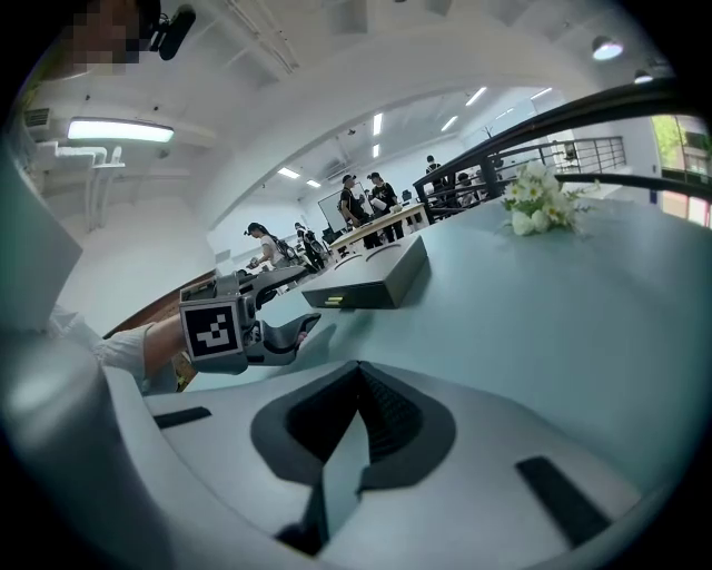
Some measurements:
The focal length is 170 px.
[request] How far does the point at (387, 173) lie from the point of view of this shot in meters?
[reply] 4.86 m.
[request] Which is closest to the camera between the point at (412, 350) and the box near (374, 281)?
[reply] The point at (412, 350).
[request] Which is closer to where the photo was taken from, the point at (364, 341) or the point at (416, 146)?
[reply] The point at (364, 341).
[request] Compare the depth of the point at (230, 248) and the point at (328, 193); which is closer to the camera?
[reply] The point at (230, 248).
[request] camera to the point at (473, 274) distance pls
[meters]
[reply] 0.21 m.
